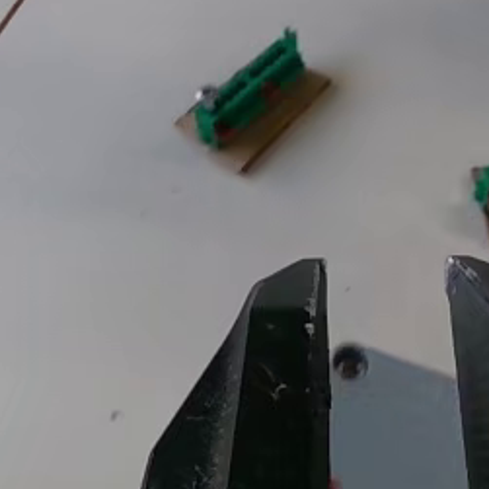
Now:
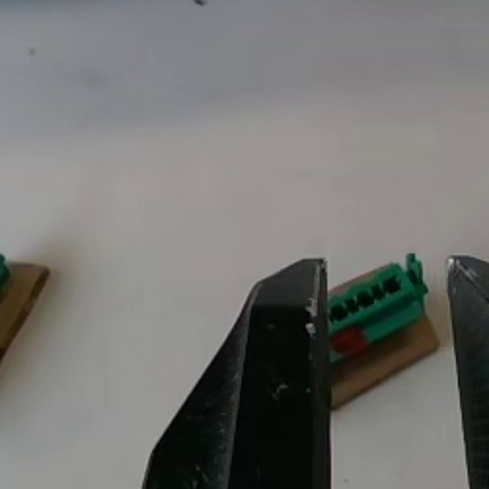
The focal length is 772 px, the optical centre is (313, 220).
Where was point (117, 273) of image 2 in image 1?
[383, 101]
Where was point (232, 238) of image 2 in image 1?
[476, 105]
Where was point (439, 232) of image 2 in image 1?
out of view
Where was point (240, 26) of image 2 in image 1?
out of view
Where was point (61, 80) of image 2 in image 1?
out of view
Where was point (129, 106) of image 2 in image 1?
out of view
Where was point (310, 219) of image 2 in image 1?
out of view
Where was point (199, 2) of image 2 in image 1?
out of view
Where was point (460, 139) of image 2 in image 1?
out of view
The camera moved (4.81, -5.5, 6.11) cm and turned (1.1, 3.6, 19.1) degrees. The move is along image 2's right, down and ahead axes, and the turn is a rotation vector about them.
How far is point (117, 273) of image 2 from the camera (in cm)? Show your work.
Match in image 1: (383, 101)
Lens distortion: small
With the camera's turn undone = (383, 101) rotated by (-1.1, -3.6, -19.1) degrees = (295, 108)
Parallax in x = 295 - 117 = 178 px
Pixels from centre = 295 - 313 = -18 px
Depth = (focal length · move right - pixels from centre · move ahead) / parallax = (772 · 4.81 - (-18) · 6.11) / 178 = (3713.32 - (-109.98)) / 178 = 3823.3 / 178 = 21.5 cm
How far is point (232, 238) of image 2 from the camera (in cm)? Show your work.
Match in image 1: (476, 105)
Lens distortion: small
With the camera's turn undone = (476, 105) rotated by (-1.1, -3.6, -19.1) degrees = (383, 82)
Parallax in y = 82 - 238 = -156 px
Pixels from centre = 82 - 220 = -138 px
Depth = (focal length · move down - pixels from centre · move ahead) / parallax = (772 · (-5.5) - (-138) · 6.11) / (-156) = (-4246 - (-843.18)) / (-156) = -3402.82 / (-156) = 21.8 cm
